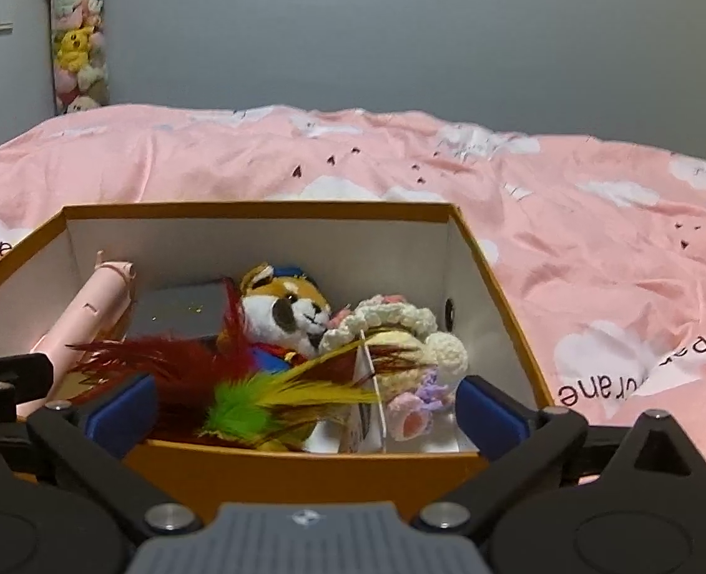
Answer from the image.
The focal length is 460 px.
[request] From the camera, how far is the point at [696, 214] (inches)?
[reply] ~22.7 inches
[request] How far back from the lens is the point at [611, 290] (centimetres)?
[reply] ~37.8 centimetres
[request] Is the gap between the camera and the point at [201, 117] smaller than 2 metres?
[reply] yes
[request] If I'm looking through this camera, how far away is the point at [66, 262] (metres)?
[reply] ~0.311 metres
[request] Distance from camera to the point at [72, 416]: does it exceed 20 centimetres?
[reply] no
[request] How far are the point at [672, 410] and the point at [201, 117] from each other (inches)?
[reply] ~38.5 inches
